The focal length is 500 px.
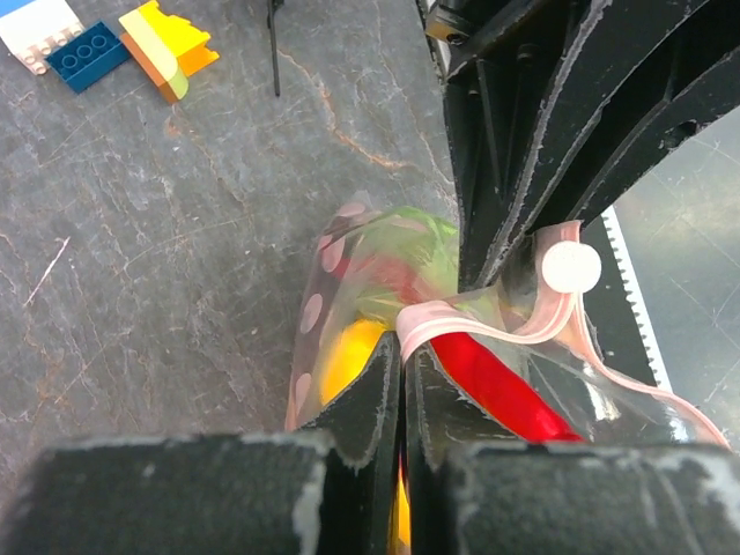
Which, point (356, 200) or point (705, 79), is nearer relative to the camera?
point (705, 79)

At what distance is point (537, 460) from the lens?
0.032 meters

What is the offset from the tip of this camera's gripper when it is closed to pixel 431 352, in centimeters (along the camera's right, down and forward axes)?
(0.5, -0.1, -2.8)

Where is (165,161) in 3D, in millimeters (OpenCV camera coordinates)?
(-189, -108, 482)

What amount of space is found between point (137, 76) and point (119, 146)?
0.073m

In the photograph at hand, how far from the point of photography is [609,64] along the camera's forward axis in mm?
116

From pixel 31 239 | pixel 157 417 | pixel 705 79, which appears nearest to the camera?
pixel 705 79

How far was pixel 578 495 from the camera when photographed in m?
0.030

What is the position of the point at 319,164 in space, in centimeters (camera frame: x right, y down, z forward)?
(-4.7, -10.8, 48.4)

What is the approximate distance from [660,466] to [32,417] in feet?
1.673

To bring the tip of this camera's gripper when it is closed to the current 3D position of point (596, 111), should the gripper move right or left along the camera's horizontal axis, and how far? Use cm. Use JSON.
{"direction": "right", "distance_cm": 5.0}

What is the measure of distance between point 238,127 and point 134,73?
115 millimetres

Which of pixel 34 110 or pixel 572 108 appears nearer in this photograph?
pixel 572 108

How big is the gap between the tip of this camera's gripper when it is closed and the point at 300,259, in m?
0.326

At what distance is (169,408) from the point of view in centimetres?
43.5

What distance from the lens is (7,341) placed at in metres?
0.446

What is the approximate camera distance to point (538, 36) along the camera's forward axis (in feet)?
0.455

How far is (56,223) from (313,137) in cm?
24.4

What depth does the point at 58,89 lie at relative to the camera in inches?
19.50

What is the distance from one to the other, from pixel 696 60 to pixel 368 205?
36.9 cm

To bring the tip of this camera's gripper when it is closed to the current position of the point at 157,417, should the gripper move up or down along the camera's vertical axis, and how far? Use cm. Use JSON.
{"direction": "down", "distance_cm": 9.9}

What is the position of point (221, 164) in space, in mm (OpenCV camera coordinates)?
(-138, -106, 482)

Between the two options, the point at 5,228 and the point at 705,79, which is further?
the point at 5,228

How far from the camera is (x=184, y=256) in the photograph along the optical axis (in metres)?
0.463

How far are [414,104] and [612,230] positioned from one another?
0.762 ft

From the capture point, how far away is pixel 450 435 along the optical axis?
0.074 m

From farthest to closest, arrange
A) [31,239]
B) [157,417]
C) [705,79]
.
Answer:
[31,239] > [157,417] > [705,79]
